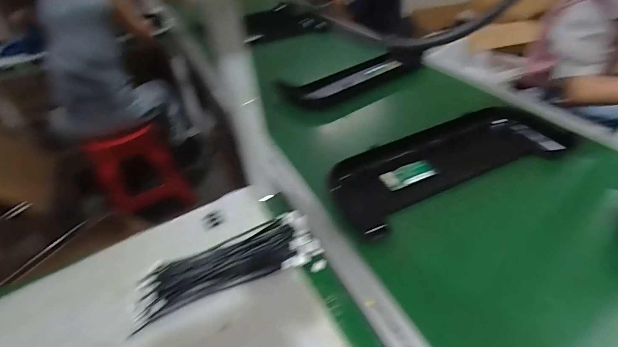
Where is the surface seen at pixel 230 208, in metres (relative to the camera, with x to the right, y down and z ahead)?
(-0.148, 0.066, 0.638)

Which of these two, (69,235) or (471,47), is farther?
(471,47)

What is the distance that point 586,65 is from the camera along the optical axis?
0.97 m

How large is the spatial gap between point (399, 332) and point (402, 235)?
6.67 inches

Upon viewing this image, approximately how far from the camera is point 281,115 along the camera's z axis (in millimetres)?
1044

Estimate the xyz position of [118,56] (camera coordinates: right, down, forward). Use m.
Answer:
(-0.785, -0.482, 1.397)

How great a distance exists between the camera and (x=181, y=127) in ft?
6.79

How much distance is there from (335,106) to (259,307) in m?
0.77

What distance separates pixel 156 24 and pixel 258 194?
146.4 cm

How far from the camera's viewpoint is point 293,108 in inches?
41.33

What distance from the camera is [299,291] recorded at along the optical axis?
0.49 meters

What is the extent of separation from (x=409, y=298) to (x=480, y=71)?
134.0 centimetres

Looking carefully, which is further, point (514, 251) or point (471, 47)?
point (471, 47)

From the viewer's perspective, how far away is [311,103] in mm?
1060

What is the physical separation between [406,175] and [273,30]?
1.03 metres

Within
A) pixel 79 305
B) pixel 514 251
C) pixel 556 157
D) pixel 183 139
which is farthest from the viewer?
pixel 183 139

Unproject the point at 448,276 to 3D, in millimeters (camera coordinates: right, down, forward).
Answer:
(233, 172, 552)

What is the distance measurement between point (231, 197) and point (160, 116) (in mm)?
1306

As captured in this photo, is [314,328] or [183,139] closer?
[314,328]

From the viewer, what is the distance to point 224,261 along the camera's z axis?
0.53 m

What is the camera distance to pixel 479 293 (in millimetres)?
536

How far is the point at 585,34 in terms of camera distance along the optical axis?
94.1cm

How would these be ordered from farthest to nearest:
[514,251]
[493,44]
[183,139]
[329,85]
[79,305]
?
[183,139], [493,44], [329,85], [514,251], [79,305]
